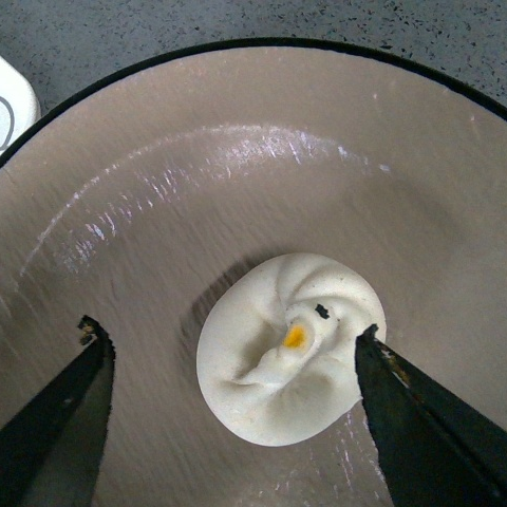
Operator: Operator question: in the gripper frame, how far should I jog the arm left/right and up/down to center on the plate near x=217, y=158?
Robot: Right 1 mm, up 21 mm
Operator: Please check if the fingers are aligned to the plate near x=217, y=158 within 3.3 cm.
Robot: Yes
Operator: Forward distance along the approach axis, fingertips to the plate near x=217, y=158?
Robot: 84 mm
